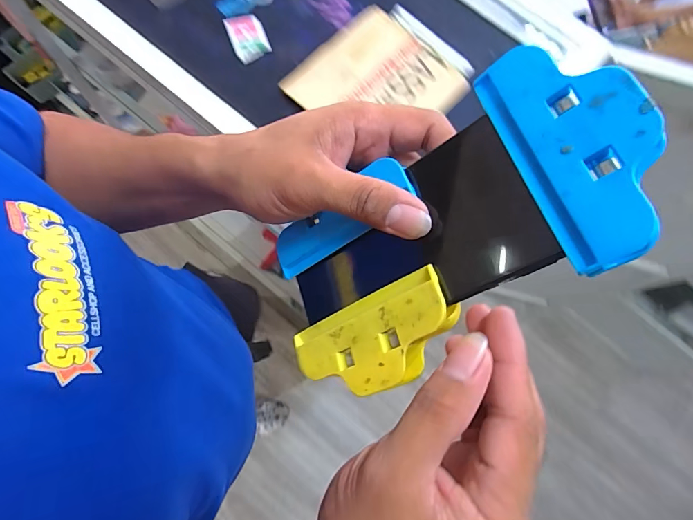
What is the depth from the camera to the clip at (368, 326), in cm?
20.6
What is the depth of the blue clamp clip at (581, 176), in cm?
16.0
